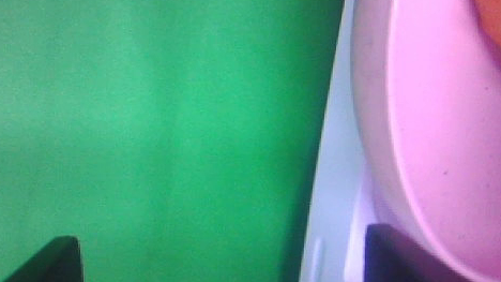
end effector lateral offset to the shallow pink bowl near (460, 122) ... Right 11 centimeters.
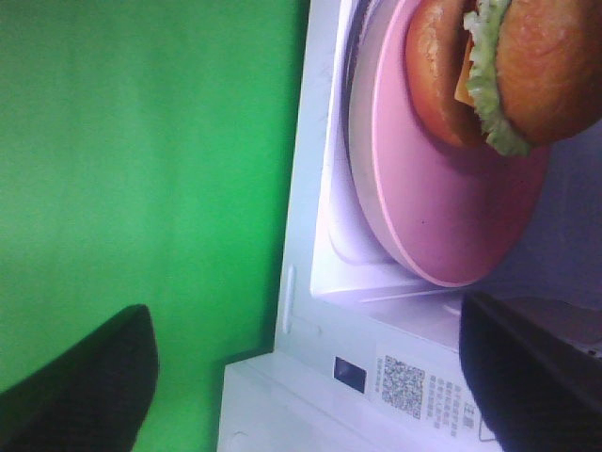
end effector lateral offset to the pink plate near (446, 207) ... Right 11 centimeters.
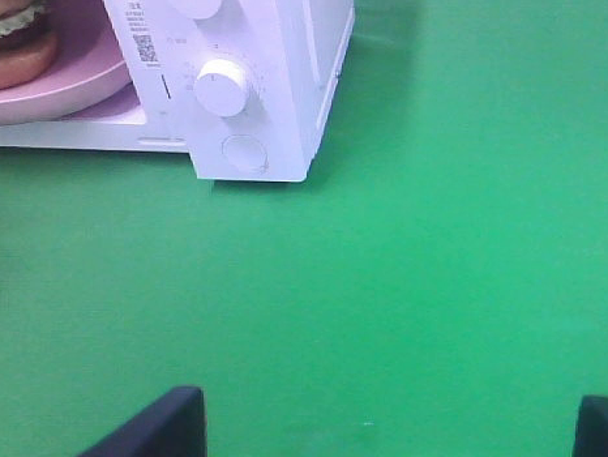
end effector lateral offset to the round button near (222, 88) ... Left 11 centimeters.
